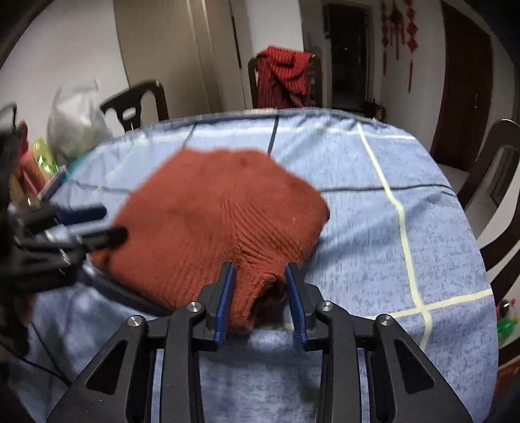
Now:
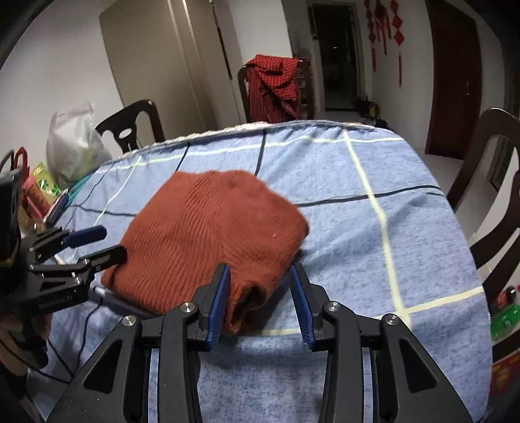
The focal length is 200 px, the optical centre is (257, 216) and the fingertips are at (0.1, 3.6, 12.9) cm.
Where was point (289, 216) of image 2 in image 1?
[308, 200]
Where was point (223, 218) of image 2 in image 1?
[235, 197]
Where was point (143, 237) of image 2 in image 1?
[144, 214]
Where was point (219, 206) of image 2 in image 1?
[230, 184]
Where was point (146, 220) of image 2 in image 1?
[147, 197]
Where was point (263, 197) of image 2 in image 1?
[279, 177]
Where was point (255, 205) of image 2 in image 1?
[271, 186]
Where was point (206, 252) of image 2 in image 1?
[216, 233]
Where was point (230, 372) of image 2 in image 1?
[234, 370]
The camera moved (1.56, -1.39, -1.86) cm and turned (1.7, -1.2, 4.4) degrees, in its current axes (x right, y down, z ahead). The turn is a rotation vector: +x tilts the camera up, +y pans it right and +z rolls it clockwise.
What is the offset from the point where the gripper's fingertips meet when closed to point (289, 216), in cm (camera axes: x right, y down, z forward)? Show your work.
In image 1: (308, 200)
Lens distortion: small
Without the rotation = (308, 200) rotated by (-1.7, 1.2, -4.4) degrees = (311, 202)
Shift in x = 311 - 289 = 22 px
Pixels from centre = 311 - 257 = 54 px
Depth = (focal length * move right - pixels from centre * move ahead) / shift = (200 * 1.56 - 54 * (-1.86)) / 22 = (312 - (-100.44)) / 22 = 412.44 / 22 = 18.7 cm
Right of the camera = (x - centre x) * depth / focal length = (289 - 257) * 18.7 / 200 = 3.0 cm
Down from the camera = (y - centre y) * depth / focal length = (216 - 216) * 18.7 / 200 = 0.0 cm
Offset = (right, down, depth) - fingertips = (3.0, 0.0, 18.7) - (0.1, 3.6, 12.9) = (2.9, -3.6, 5.8) cm
Between the fingers? no
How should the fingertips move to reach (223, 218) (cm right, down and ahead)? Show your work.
In image 1: (235, 197)
Lens distortion: small
Without the rotation = (235, 197) rotated by (-1.7, 1.2, -4.4) degrees = (238, 205)
Shift in x = 238 - 223 = 15 px
Pixels from centre = 238 - 257 = -19 px
Depth = (focal length * move right - pixels from centre * move ahead) / shift = (200 * 1.56 - (-19) * (-1.86)) / 15 = (312 - 35.34) / 15 = 276.66 / 15 = 18.4 cm
Right of the camera = (x - centre x) * depth / focal length = (223 - 257) * 18.4 / 200 = -3.1 cm
Down from the camera = (y - centre y) * depth / focal length = (218 - 216) * 18.4 / 200 = 0.2 cm
Offset = (right, down, depth) - fingertips = (-3.1, 0.2, 18.4) - (0.1, 3.6, 12.9) = (-3.2, -3.4, 5.5) cm
Between the fingers? no
